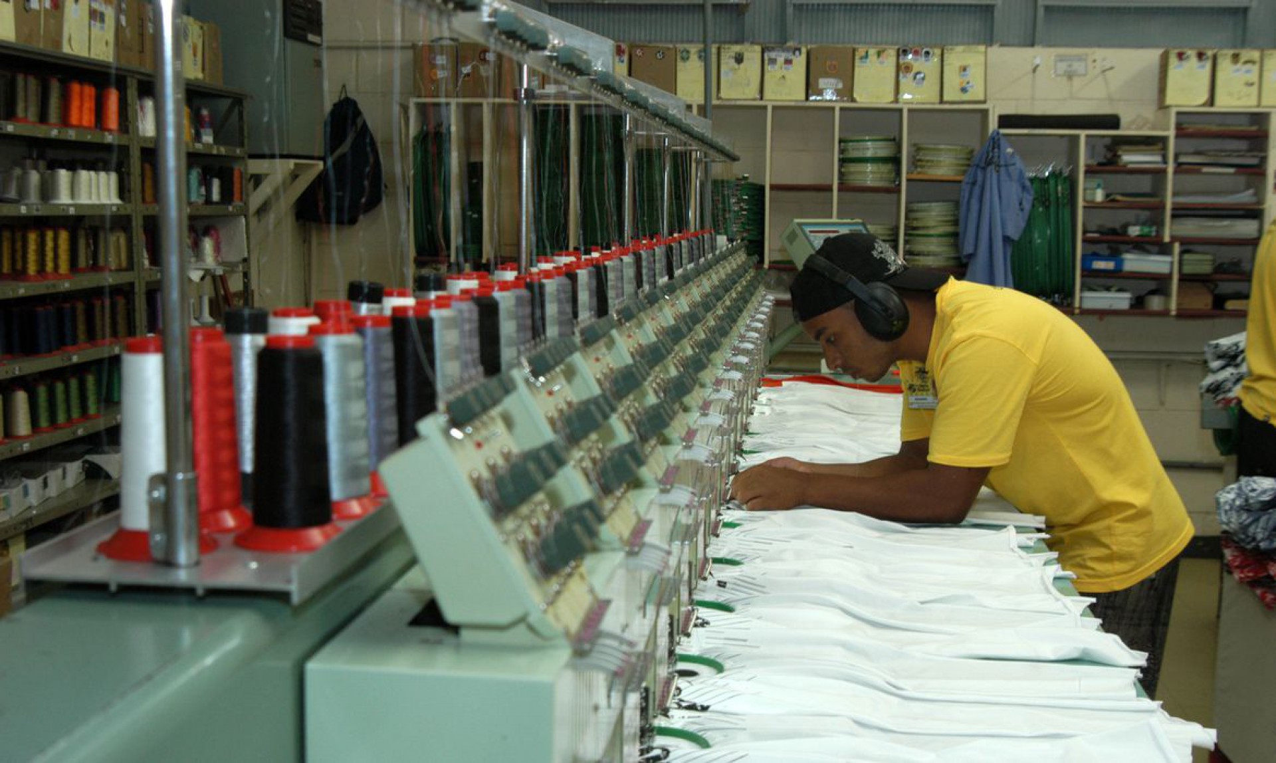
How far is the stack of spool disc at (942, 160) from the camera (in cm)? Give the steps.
Edge pixels: (912, 157), (970, 162)
Actual span ≈ 34.8 cm
Apparent span = √((970 - 912)² + (162 - 157)²) = 58 px
Focal length ≈ 1190 px
Depth = focal length × actual span / apparent span = 1190 × 34.8 / 58 = 714.0 cm
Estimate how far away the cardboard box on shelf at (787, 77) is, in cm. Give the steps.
Edge pixels: (784, 46), (784, 102)
Actual span ≈ 32.9 cm
Apparent span = 102 - 46 = 56 px
Depth = focal length × actual span / apparent span = 1190 × 32.9 / 56 = 699.1 cm
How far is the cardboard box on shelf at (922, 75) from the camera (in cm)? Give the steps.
Edge pixels: (919, 47), (919, 104)
Actual span ≈ 33.3 cm
Apparent span = 104 - 47 = 57 px
Depth = focal length × actual span / apparent span = 1190 × 33.3 / 57 = 695.2 cm
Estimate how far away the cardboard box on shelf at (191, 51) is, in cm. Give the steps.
Edge pixels: (192, 17), (192, 79)
Actual span ≈ 28.5 cm
Apparent span = 79 - 17 = 62 px
Depth = focal length × actual span / apparent span = 1190 × 28.5 / 62 = 547.0 cm
